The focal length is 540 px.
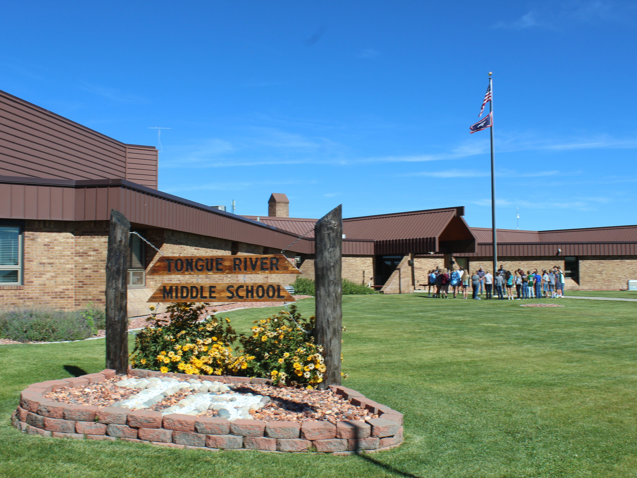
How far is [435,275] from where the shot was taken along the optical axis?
25.5 metres

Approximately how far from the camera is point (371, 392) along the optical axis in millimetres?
6653

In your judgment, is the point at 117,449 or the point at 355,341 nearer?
the point at 117,449

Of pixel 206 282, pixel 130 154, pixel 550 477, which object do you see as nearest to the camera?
pixel 550 477

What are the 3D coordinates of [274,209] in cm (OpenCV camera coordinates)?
(-382, -251, 4649)

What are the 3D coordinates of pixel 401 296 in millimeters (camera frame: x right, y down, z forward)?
(4095, 2822, 26416)

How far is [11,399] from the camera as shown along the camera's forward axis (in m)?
6.49

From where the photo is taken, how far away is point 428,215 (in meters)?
33.6

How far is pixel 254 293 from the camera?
22.9ft

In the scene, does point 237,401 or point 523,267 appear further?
point 523,267

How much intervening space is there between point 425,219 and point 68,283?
2339 centimetres

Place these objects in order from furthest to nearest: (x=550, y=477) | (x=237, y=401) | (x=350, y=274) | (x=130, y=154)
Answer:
(x=350, y=274) > (x=130, y=154) > (x=237, y=401) > (x=550, y=477)

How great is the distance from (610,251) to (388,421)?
34983mm

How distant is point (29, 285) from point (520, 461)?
13.1 meters

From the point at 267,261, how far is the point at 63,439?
305 centimetres

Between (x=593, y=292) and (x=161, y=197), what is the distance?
25.4 metres

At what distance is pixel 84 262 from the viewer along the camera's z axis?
14.4m

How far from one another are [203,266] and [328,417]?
305cm

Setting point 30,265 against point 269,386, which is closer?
point 269,386

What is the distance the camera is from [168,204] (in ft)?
52.8

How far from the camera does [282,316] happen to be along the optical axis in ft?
24.0

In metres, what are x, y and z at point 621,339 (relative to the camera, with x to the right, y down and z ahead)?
(6.08, 2.02, 10.59)

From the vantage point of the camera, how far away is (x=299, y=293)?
2685 centimetres
